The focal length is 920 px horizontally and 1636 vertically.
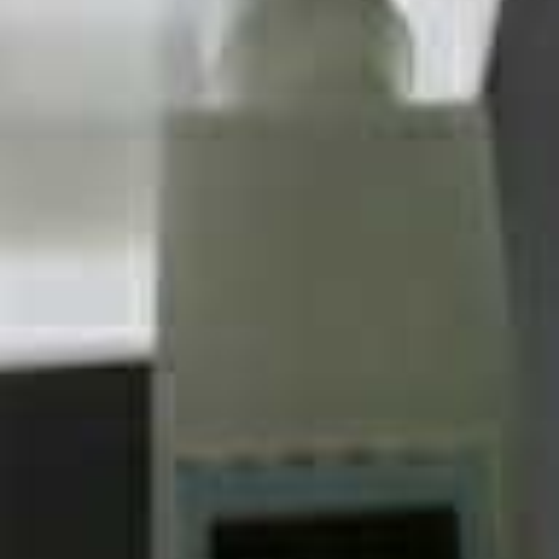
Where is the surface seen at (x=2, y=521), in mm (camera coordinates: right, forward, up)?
(-103, 344, -50)

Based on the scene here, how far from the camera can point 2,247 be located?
0.230 meters

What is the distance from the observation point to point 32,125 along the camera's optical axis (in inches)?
9.61

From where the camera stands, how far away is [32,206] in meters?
0.234

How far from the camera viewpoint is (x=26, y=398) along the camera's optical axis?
311 mm

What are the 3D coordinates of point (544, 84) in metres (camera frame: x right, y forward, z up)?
(0.077, 0.267, 0.032)

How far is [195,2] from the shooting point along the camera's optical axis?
0.236 metres

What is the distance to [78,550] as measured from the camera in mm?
359

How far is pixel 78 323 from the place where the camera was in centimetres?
24.5

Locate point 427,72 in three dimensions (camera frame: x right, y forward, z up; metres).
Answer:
(0.036, 0.221, 0.028)

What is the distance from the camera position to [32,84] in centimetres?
24.1

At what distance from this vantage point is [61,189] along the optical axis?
237mm
